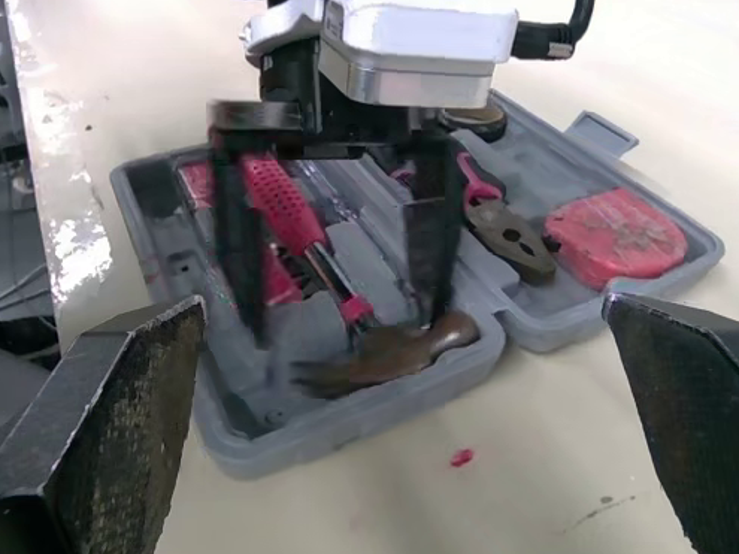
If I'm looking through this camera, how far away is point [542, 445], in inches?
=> 8.3 inches
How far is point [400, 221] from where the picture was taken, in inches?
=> 10.9 inches
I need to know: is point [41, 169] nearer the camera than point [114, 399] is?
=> no
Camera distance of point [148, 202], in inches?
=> 11.9 inches
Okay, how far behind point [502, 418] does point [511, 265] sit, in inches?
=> 1.7 inches
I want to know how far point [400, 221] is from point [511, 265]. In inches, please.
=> 2.2 inches
